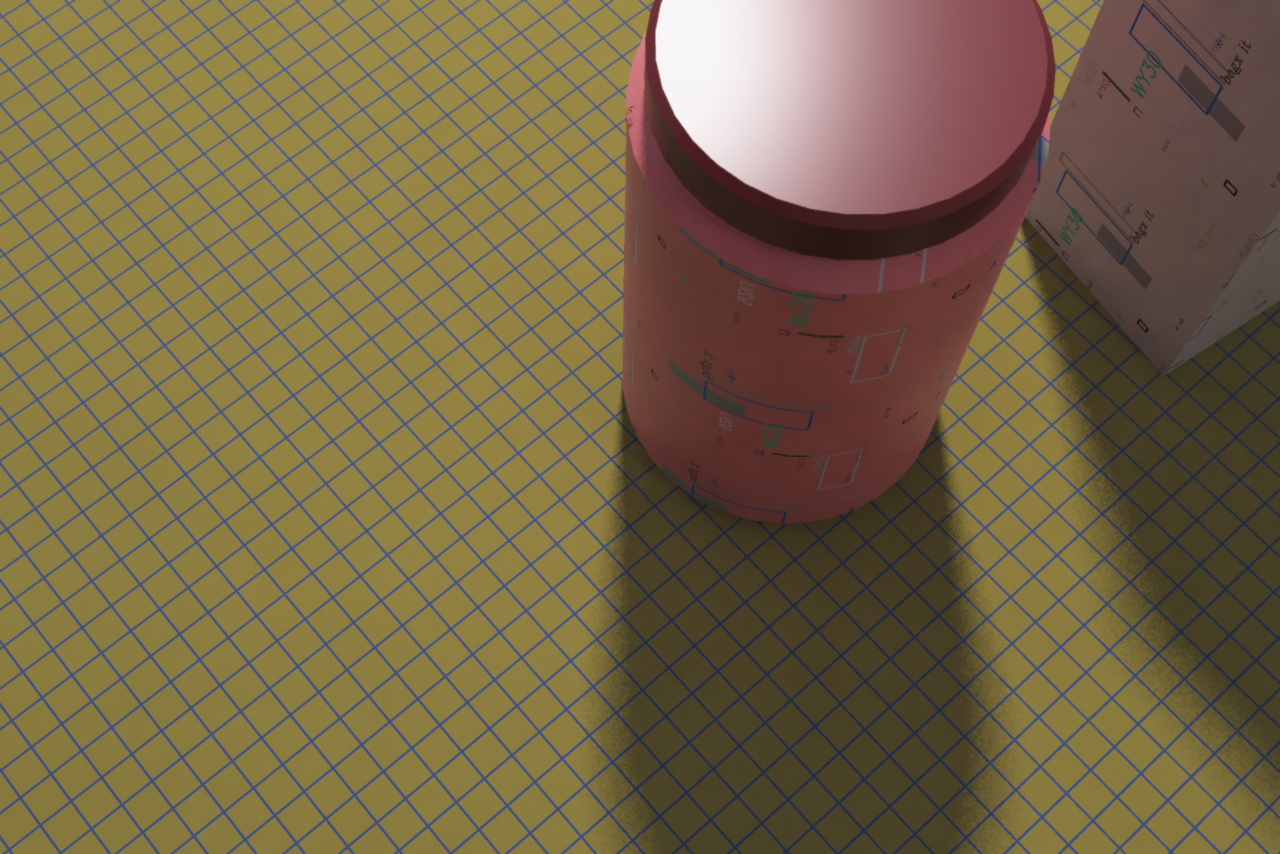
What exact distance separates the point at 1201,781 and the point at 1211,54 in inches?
6.89

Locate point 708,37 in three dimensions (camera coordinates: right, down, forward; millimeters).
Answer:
(13, -74, 312)

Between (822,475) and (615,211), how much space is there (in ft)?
0.378

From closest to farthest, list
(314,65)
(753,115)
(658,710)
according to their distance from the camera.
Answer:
1. (753,115)
2. (658,710)
3. (314,65)

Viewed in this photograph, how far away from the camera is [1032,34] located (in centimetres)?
31.4

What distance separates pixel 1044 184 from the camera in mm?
452

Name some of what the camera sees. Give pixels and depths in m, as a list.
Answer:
- jar (818,233): 0.301 m

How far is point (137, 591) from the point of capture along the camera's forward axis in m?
0.422

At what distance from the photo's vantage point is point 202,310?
1.492ft

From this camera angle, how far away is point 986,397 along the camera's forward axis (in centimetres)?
44.8

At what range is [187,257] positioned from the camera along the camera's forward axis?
0.461 metres

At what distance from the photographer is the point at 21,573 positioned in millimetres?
423

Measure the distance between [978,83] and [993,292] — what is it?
0.159 m

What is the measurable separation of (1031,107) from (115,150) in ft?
0.922

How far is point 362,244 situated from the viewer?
464 millimetres

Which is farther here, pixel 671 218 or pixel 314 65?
pixel 314 65

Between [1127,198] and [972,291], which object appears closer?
[972,291]

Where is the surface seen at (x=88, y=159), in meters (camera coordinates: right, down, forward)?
(-0.158, -0.077, 0.474)
